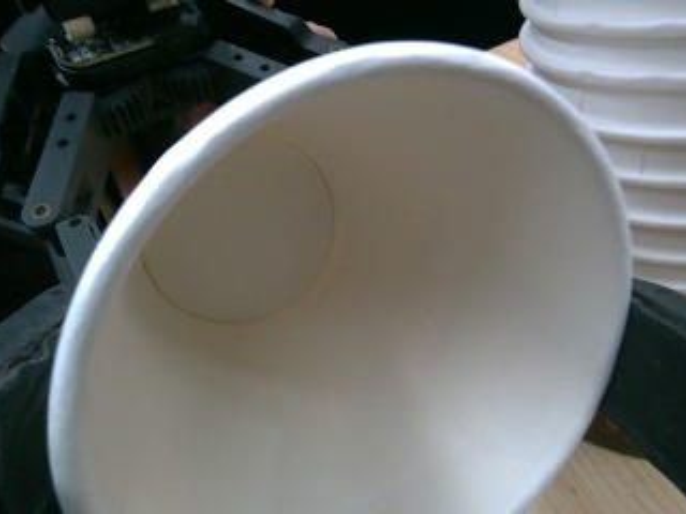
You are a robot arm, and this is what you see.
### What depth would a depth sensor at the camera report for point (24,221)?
approximately 11.0 centimetres

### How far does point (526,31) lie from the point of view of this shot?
approximately 14.1 centimetres

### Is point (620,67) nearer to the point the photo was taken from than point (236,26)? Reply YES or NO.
YES

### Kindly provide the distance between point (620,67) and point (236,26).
approximately 11.6 centimetres

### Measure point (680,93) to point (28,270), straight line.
approximately 39.7 centimetres

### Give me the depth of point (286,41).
approximately 15.4 centimetres

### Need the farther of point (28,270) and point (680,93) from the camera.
point (28,270)

